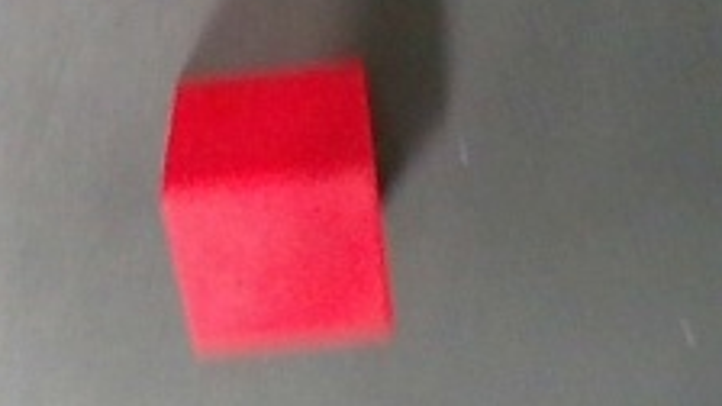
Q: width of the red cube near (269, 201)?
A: 0.034 metres
